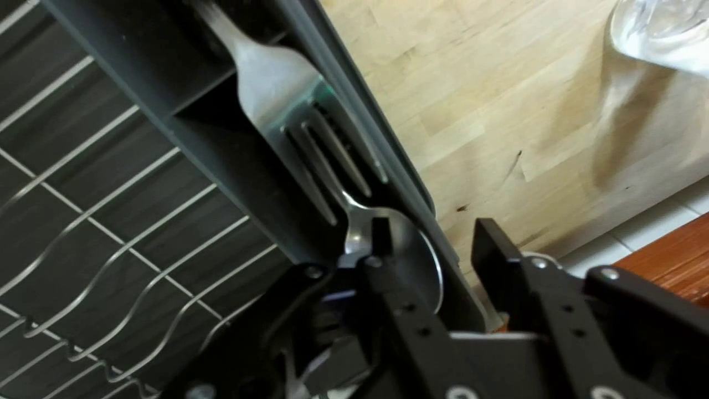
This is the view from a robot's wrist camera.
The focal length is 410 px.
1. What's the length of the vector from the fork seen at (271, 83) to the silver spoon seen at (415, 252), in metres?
0.090 m
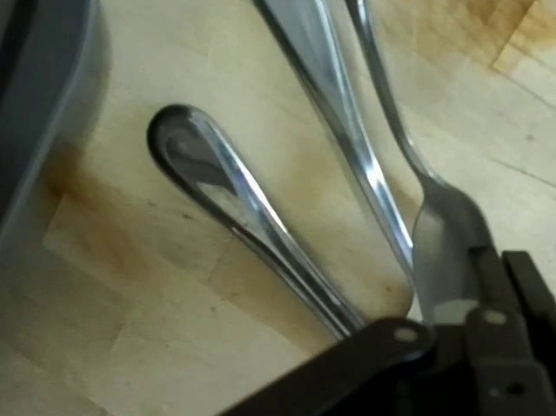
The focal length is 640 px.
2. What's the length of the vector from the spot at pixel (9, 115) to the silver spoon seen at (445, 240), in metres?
0.126 m
